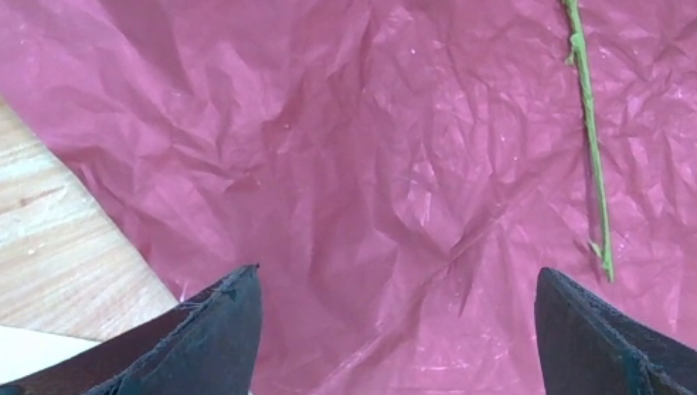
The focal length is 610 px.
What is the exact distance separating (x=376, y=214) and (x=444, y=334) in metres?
0.073

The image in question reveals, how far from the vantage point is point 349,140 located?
0.326 meters

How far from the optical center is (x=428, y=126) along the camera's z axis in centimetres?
33.2

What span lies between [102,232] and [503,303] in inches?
8.19

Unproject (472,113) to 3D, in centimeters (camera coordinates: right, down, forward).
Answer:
(6.9, -4.6, 33.7)

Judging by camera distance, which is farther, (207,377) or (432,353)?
(432,353)

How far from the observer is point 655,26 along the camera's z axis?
0.356m

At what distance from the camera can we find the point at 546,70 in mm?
346

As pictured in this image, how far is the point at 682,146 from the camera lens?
34.9 centimetres

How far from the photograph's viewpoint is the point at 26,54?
0.285m

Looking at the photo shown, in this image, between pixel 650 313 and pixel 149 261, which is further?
pixel 650 313

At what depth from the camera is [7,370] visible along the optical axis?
29.8 cm

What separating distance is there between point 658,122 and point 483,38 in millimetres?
116

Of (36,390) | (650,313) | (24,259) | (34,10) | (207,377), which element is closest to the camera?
(36,390)

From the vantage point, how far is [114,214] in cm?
30.6

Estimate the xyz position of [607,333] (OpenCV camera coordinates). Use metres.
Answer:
(0.043, 0.023, 0.097)

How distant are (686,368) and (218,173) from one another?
26.3 cm

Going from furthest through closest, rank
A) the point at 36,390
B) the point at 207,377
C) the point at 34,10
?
the point at 34,10
the point at 207,377
the point at 36,390

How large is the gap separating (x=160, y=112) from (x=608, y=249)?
0.249 metres

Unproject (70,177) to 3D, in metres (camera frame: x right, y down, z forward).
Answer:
(-0.136, -0.010, 0.313)

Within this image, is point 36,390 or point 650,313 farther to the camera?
point 650,313

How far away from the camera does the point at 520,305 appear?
325mm

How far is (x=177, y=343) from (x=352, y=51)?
10.18 inches
